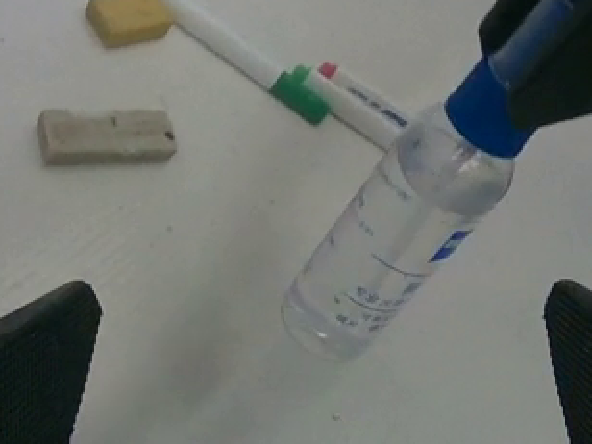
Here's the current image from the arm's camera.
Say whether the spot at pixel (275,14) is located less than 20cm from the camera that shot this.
no
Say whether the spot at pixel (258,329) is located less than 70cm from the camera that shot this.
yes
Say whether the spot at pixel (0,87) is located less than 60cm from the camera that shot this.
yes
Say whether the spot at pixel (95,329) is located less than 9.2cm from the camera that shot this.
no
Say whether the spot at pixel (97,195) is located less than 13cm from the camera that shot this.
no
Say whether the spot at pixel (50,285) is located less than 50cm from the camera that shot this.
yes
